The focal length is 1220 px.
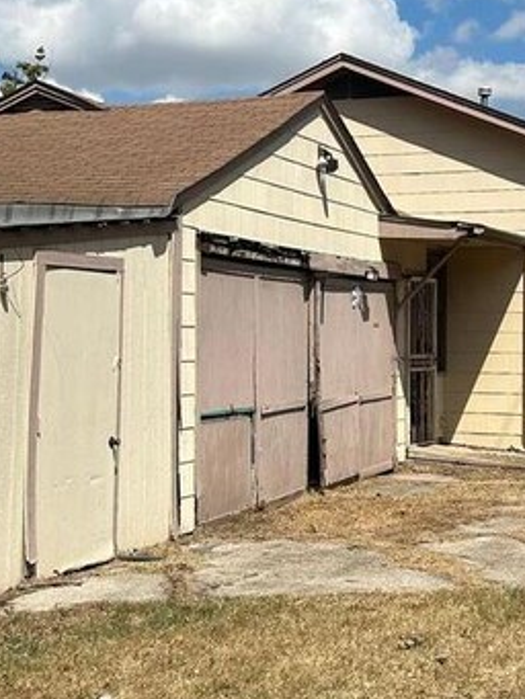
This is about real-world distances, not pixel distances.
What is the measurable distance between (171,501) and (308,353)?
2.92 m

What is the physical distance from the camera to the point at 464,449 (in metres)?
15.5

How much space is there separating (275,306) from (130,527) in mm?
2985

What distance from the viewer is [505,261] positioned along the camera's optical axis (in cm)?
1525

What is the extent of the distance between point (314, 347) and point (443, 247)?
3.59 metres

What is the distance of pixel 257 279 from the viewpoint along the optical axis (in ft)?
35.1

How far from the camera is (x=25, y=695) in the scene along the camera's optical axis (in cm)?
562

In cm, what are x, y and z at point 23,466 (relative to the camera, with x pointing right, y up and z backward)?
(-146, -71, -757)

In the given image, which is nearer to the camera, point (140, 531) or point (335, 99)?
point (140, 531)

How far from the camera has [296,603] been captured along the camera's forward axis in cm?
737

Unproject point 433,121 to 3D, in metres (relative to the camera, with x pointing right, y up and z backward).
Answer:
(2.22, 2.95, -15.60)

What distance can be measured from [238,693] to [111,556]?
312 centimetres

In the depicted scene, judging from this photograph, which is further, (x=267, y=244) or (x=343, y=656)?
(x=267, y=244)

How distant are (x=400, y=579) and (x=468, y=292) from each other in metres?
8.04

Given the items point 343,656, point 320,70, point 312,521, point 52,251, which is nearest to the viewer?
point 343,656

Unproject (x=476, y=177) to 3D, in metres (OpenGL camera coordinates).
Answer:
(2.72, 2.19, -15.30)

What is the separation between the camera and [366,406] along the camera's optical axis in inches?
522

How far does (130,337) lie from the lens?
869 centimetres

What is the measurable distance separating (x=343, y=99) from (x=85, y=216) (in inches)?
344

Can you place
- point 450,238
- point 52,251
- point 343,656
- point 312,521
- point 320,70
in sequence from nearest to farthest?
point 343,656
point 52,251
point 312,521
point 450,238
point 320,70

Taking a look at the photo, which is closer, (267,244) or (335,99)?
(267,244)

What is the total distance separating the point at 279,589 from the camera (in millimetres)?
7800

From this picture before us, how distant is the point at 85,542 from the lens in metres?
8.31
